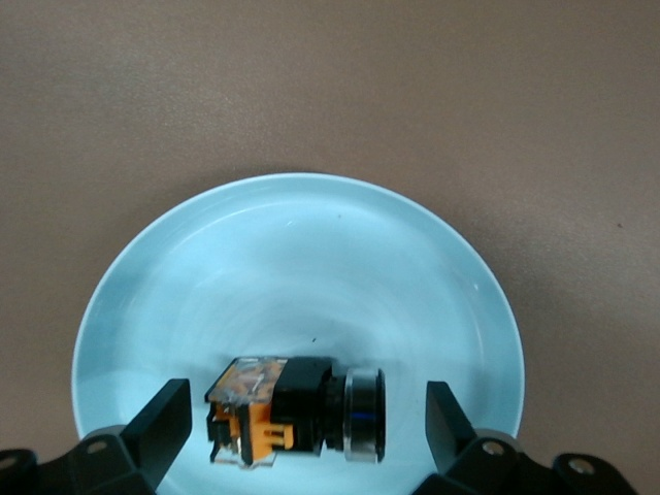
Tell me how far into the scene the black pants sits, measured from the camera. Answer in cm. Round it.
No black pants in view, so I can't say.
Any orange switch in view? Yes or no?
yes
